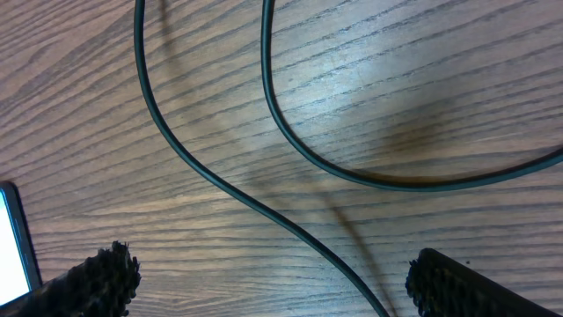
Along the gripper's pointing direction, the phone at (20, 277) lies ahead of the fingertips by 96 mm.
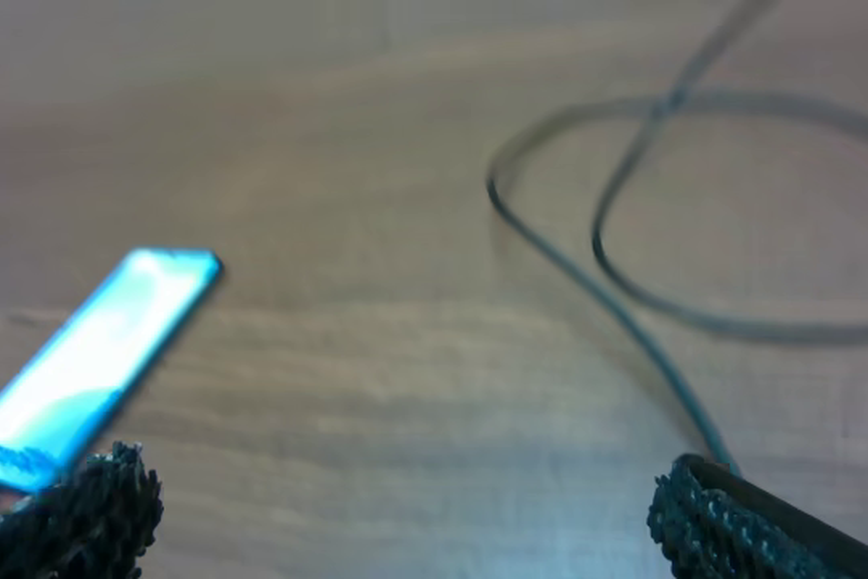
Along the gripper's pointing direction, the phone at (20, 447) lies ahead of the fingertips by 123 mm.
